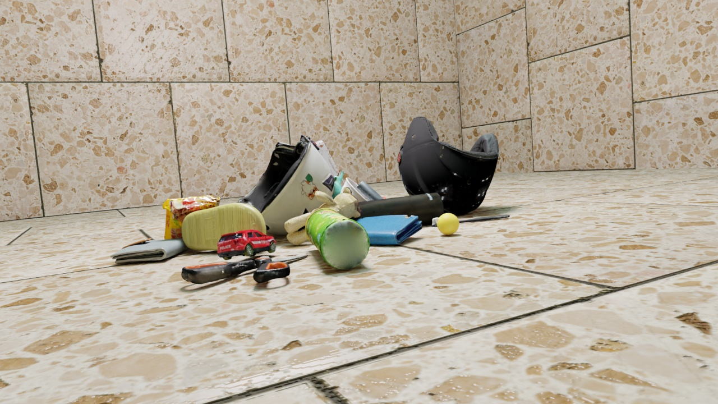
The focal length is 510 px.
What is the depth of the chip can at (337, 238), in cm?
80.5
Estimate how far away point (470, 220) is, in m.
1.093
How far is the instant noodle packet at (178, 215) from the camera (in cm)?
104.4
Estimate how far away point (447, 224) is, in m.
0.927
